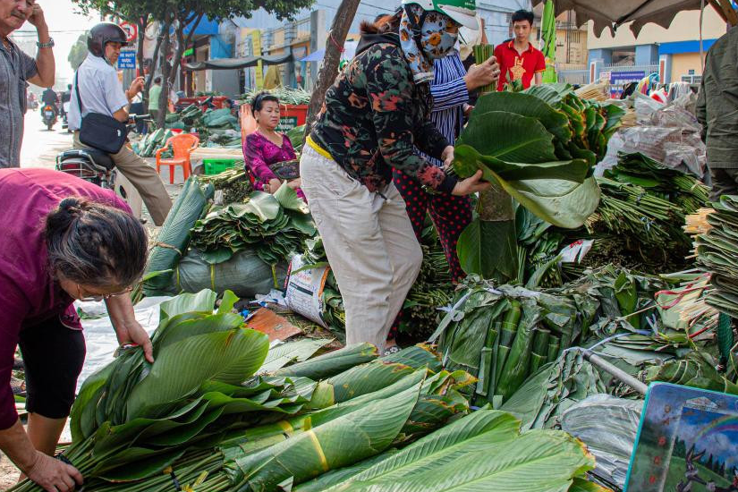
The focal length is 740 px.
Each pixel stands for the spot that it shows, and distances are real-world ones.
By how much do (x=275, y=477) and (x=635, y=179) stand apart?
3894 millimetres

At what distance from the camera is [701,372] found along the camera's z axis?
2.58 metres

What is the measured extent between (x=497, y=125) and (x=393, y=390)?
4.93 ft

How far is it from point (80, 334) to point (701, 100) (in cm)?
395

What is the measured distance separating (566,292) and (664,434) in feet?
4.78

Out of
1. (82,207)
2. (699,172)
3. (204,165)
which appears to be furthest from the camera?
(204,165)

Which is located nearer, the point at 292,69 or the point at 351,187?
the point at 351,187

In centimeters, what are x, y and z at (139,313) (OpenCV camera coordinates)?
(-145, 43, 475)

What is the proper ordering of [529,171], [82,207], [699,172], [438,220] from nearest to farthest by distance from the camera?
[82,207] < [529,171] < [438,220] < [699,172]

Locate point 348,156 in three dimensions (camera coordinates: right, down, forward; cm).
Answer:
(-9, -41, 336)

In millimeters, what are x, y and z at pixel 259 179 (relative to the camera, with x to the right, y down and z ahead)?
(-906, -555, 6185)

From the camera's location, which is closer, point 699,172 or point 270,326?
point 270,326

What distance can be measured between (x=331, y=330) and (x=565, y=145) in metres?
1.80

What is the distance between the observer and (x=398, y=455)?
6.86 feet

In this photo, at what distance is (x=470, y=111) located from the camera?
368 centimetres

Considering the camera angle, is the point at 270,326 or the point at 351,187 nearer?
the point at 351,187

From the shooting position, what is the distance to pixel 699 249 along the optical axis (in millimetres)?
2724

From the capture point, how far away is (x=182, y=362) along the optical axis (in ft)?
7.67

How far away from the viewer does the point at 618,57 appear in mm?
25997

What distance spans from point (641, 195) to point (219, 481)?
3.65 m

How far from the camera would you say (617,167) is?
17.2 ft

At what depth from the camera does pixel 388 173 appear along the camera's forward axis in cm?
346

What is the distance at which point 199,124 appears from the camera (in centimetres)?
2130
